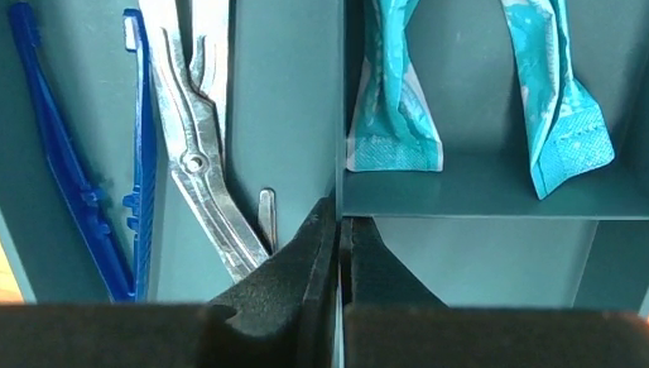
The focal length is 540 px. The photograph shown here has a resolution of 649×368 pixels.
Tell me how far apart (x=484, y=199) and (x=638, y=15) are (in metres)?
0.057

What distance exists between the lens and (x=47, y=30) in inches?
4.86

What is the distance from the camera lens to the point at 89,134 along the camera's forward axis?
0.138 m

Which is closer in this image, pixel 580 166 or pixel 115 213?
pixel 580 166

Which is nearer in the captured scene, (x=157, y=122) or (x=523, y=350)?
(x=523, y=350)

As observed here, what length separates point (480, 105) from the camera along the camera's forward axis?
13.3 centimetres

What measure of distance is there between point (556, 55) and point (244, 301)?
86mm

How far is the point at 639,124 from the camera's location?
0.428 ft

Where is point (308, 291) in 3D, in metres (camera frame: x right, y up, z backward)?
(-0.002, -0.016, -0.084)

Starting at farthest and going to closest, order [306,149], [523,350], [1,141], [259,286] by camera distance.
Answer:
[306,149], [1,141], [259,286], [523,350]

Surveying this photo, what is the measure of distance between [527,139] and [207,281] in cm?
10.0

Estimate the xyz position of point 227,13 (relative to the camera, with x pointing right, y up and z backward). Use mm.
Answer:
(-21, 38, -118)

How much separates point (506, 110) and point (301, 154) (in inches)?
2.12

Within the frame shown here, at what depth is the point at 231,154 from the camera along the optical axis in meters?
0.142

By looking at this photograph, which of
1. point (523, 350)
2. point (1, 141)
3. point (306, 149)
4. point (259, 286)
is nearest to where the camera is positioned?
point (523, 350)

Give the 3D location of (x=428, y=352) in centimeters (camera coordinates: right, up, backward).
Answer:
(0.6, -1.0, -3.2)

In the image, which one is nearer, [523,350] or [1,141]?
[523,350]

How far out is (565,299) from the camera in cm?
17.3

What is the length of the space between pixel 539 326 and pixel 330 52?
102 millimetres

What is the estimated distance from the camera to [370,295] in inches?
3.24

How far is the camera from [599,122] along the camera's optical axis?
0.127 metres

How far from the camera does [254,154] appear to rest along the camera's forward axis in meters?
0.142
